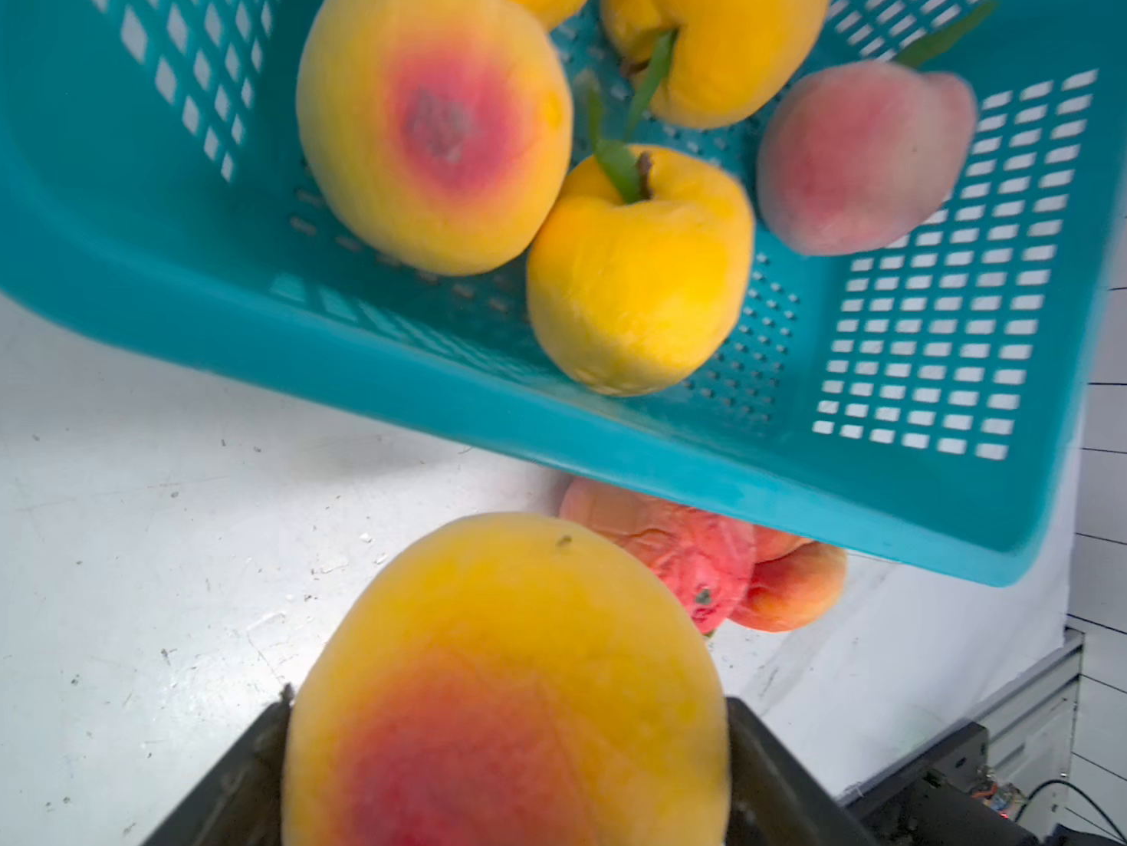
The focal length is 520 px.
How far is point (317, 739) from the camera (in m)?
0.07
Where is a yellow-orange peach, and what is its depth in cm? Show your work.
Pixel: (504, 598)
Opposite edges: (297, 700), (724, 700)
Span in pixels = 724 - 297 = 427 px
True span ≈ 6.4 cm
Depth = focal length · true span / span in pixels = 520 · 6.4 / 427 = 7.8 cm
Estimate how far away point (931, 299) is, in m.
0.25
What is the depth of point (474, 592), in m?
0.07
